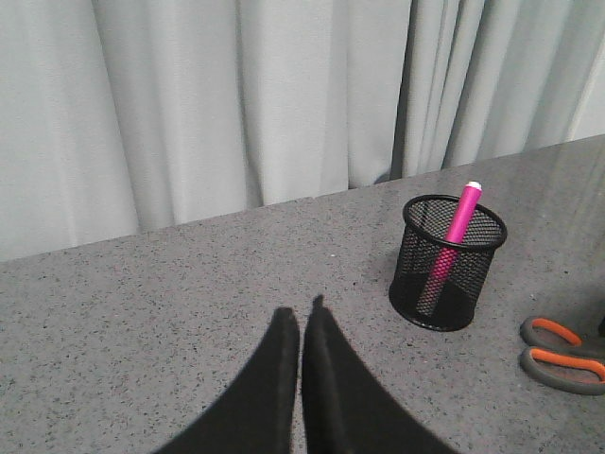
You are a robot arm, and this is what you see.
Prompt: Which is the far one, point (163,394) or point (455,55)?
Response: point (455,55)

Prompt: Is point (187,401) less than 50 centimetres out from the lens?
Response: yes

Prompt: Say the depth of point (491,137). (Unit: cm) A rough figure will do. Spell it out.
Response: seventy-eight centimetres

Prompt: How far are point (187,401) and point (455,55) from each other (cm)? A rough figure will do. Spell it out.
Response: fifty-five centimetres

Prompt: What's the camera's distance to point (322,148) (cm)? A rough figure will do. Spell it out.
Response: fifty-nine centimetres

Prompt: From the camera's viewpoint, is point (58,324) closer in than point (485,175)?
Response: yes

